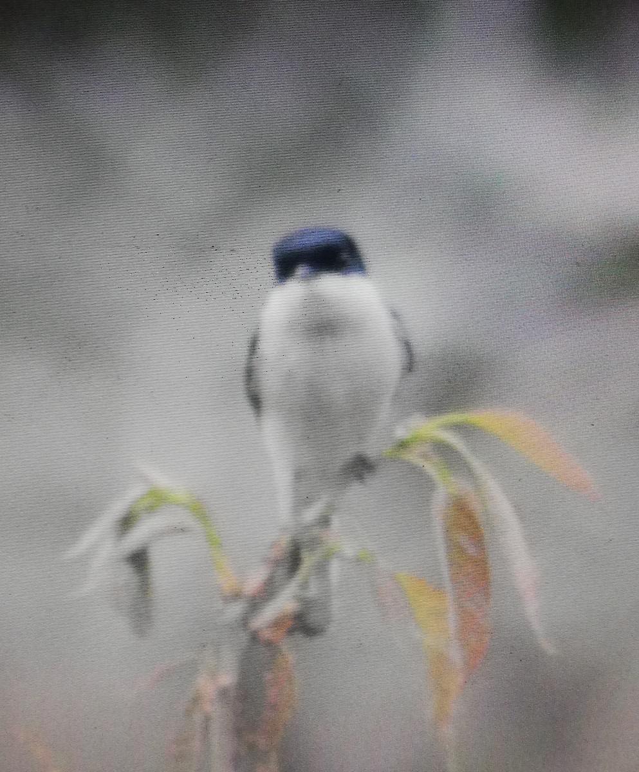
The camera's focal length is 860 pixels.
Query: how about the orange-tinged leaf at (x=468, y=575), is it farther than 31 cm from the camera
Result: no
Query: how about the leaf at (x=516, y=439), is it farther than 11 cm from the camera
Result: yes
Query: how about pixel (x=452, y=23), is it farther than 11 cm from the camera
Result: yes
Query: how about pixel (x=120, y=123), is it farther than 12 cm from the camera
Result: yes
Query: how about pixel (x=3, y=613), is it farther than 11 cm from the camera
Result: yes
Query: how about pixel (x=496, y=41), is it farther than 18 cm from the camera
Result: yes
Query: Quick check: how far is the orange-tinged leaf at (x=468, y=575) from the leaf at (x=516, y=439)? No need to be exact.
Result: Roughly 4 cm in a straight line.
